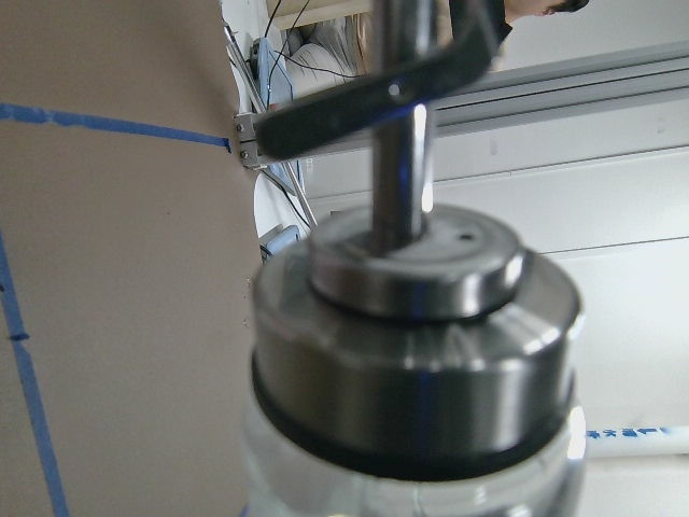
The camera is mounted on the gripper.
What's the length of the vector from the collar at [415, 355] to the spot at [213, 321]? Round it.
39 centimetres
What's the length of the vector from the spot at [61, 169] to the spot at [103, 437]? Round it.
18 centimetres
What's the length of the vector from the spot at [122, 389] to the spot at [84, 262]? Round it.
10 centimetres
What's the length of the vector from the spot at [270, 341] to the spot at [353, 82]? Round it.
9 centimetres
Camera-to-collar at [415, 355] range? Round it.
16 centimetres
